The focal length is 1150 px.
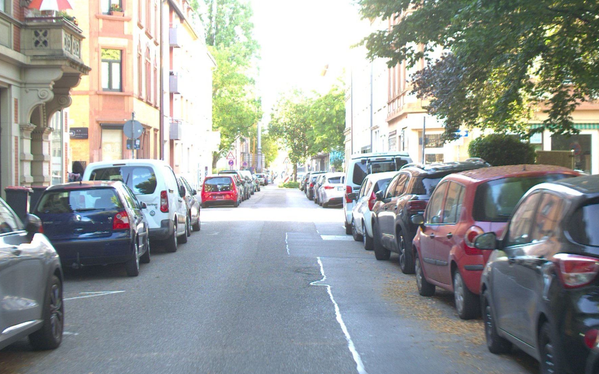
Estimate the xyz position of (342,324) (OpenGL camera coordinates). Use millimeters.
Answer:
(436, -1378, -11628)

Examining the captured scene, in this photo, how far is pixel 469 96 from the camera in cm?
2704

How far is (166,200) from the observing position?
2151cm

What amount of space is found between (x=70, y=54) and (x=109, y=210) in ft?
40.6

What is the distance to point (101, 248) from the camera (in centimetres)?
1682

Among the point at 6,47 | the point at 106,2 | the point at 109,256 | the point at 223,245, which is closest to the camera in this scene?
the point at 109,256

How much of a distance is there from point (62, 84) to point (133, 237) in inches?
498

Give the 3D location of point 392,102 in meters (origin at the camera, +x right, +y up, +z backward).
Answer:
(5.07, 4.58, -62.79)

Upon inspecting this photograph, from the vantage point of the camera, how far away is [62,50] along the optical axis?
94.0ft

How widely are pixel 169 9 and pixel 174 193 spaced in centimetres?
4032

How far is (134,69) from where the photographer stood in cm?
4995

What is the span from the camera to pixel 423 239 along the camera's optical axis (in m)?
14.7

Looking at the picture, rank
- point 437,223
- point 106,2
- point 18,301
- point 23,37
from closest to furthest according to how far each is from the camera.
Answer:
point 18,301
point 437,223
point 23,37
point 106,2

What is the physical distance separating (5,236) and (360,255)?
12610 mm

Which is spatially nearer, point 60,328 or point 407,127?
point 60,328

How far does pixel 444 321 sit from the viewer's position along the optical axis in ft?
39.7

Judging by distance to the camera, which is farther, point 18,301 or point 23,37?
point 23,37

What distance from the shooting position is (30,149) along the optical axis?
1116 inches

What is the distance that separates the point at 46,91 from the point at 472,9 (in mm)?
11677

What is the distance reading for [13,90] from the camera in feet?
90.5

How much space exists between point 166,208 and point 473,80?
9.35 m

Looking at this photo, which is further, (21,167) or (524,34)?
(21,167)

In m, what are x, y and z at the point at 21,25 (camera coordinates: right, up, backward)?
(-6.64, 3.83, -27.50)
